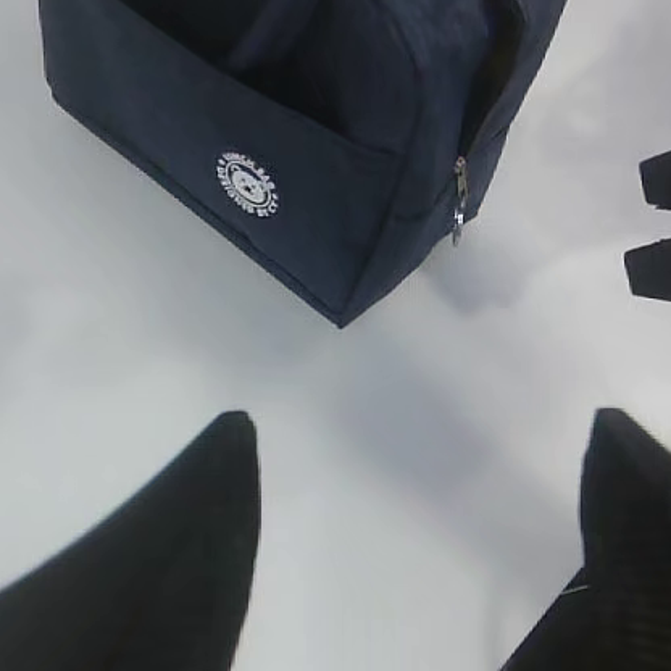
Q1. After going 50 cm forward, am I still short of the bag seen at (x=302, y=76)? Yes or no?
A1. no

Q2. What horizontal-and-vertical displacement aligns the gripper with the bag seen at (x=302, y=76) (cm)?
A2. 4.3 cm to the left, then 2.8 cm up

